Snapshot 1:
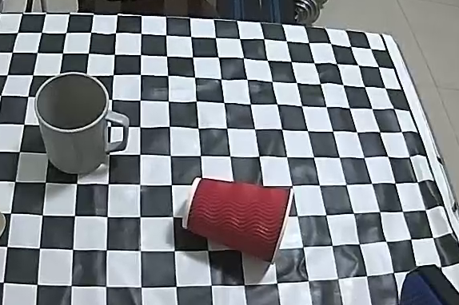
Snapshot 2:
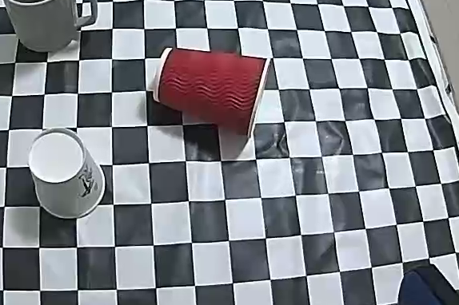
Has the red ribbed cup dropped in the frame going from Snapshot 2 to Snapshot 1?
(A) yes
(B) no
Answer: A
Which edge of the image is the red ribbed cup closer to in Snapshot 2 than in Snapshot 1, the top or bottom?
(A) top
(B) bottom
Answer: A
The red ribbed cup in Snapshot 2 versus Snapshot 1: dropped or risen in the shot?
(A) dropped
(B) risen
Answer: B
